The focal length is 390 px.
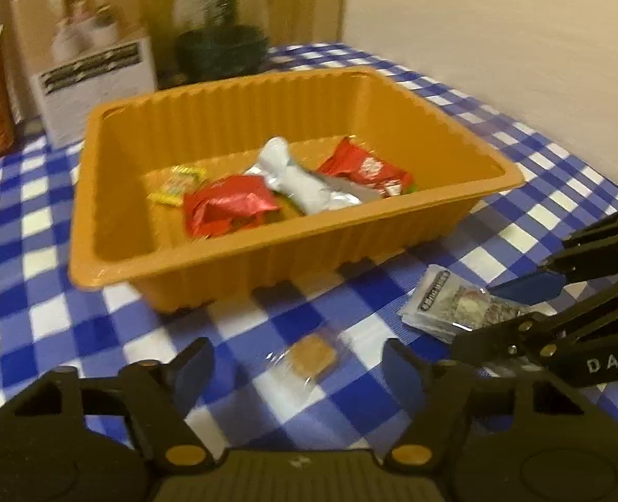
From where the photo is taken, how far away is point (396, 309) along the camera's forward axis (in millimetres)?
228

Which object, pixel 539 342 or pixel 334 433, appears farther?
pixel 334 433

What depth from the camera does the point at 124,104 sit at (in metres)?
0.28

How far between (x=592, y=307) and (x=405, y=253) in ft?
0.48

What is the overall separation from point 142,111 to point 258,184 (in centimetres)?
12.9

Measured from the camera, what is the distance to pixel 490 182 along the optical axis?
22.1 cm

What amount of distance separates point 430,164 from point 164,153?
0.741ft

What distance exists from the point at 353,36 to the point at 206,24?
344 millimetres

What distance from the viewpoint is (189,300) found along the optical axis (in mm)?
209

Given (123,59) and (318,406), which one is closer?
(318,406)

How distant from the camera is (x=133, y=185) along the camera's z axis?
0.933 feet

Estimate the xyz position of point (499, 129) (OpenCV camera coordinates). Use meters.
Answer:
(0.245, -0.155, 0.435)

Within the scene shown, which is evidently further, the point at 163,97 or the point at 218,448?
the point at 163,97

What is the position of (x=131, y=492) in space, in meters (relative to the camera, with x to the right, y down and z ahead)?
(-0.027, 0.038, 0.047)

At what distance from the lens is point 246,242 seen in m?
0.17

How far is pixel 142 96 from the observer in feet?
0.95

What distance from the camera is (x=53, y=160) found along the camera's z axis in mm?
333

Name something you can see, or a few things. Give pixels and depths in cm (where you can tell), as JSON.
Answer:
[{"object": "dark glass jar", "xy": [221, 32]}, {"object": "wall", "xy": [517, 27], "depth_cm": 39.8}, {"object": "orange tray", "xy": [496, 182], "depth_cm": 22.2}, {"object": "white box", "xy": [87, 47], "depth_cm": 30.4}, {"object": "small brown wrapped candy", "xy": [312, 356], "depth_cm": 19.4}]
